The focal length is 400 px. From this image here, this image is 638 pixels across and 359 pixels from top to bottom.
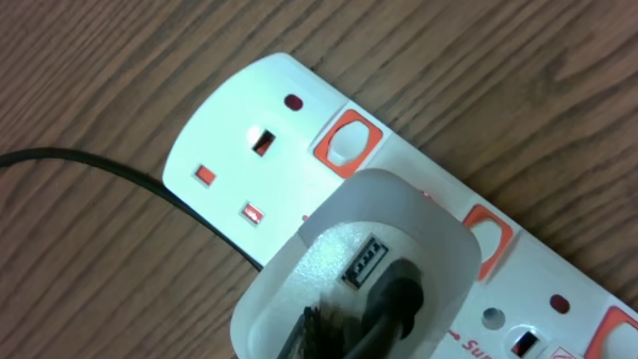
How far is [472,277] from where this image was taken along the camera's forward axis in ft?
0.331

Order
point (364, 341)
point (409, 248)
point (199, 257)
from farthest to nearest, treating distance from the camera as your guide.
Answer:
point (199, 257)
point (409, 248)
point (364, 341)

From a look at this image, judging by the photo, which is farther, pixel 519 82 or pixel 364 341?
pixel 519 82

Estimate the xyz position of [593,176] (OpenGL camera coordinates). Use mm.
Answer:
(102, 1, -142)

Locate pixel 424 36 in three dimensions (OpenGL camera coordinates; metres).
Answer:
(0.041, 0.055, -0.154)

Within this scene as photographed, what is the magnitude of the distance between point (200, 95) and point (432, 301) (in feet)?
0.416

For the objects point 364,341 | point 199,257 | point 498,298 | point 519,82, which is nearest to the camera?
point 364,341

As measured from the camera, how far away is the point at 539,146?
14.6 cm

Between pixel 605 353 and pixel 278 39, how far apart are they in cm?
16.1

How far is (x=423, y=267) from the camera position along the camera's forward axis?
0.097 metres

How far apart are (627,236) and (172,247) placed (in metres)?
0.181

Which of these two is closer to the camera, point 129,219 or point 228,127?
point 228,127

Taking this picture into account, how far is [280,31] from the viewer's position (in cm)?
16.5

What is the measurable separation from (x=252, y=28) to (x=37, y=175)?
0.392 feet

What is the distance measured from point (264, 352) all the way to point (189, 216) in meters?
0.084

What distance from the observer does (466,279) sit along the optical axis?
0.326ft

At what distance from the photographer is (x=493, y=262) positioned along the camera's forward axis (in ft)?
0.411

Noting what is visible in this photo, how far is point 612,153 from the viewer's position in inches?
5.53

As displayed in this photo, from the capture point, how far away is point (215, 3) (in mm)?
170

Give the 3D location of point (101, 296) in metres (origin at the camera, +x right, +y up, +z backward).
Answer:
(-0.098, -0.053, -0.182)

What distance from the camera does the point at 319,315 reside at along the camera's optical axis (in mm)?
102

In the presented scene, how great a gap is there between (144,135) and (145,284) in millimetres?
65

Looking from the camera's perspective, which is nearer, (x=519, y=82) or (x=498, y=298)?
(x=498, y=298)
